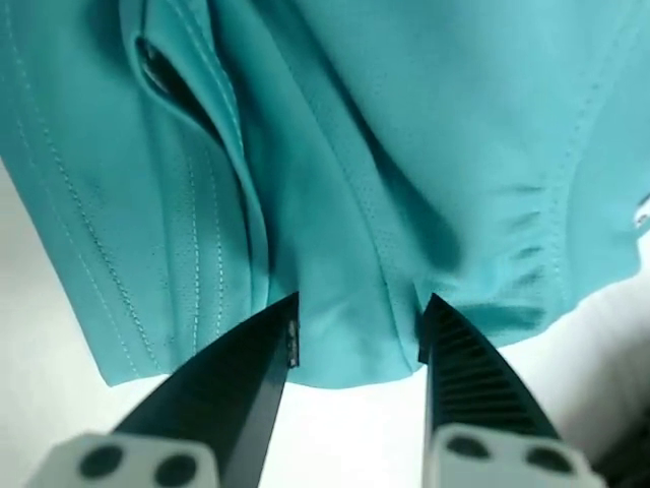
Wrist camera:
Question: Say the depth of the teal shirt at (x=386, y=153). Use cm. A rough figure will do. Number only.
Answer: 13

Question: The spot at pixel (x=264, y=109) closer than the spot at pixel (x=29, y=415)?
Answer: Yes

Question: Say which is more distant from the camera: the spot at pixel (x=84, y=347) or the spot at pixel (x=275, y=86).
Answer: spot at pixel (x=84, y=347)

